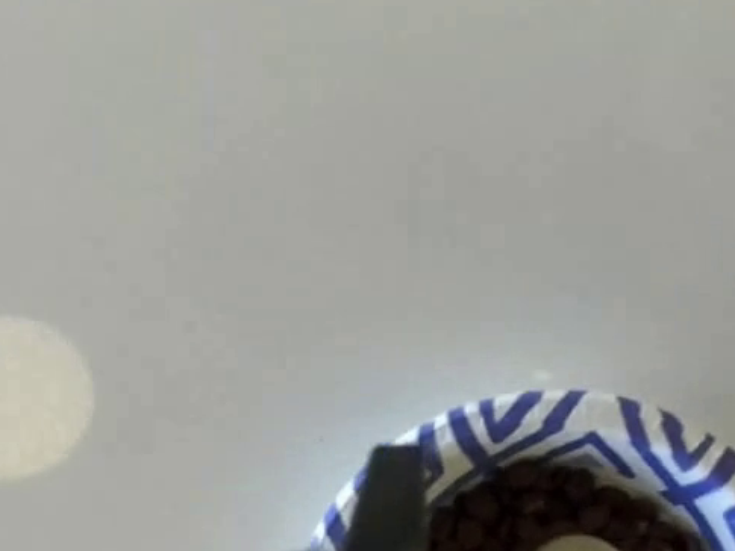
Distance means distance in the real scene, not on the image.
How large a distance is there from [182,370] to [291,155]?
0.238 ft

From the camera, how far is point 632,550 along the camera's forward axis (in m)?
0.310

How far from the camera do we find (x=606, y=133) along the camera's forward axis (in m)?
0.324

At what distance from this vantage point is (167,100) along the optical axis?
349 mm

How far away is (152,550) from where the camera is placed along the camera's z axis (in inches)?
13.49

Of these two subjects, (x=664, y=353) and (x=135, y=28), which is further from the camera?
(x=135, y=28)

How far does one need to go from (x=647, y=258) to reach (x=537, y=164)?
1.68 inches

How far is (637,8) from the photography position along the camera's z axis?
324mm

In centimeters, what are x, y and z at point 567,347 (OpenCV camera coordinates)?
(5.9, 2.1, 32.3)

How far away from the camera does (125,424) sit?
346 mm

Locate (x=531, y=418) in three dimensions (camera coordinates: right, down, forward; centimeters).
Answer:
(4.3, 3.7, 28.6)

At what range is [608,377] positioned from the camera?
32.0cm

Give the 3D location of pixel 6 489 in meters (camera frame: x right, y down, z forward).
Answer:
(-0.109, 0.066, 0.352)

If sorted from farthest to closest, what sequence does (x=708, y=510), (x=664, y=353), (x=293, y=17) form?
(x=293, y=17) → (x=664, y=353) → (x=708, y=510)

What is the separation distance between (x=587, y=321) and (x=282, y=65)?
118 mm

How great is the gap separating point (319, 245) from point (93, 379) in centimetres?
8.0

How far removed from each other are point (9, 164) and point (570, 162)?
16.8 cm

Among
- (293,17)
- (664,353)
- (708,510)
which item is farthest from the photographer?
(293,17)

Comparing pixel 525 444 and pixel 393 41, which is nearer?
pixel 525 444

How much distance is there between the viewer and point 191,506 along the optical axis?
341mm

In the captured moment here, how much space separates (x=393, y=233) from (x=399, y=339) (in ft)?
0.103

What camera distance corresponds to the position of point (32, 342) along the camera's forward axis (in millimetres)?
353

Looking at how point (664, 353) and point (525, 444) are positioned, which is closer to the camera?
point (525, 444)
